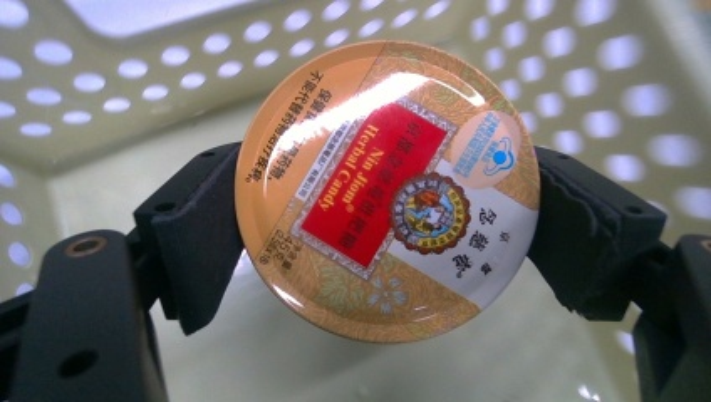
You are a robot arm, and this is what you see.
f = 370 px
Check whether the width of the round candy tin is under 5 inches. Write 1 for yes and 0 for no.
1
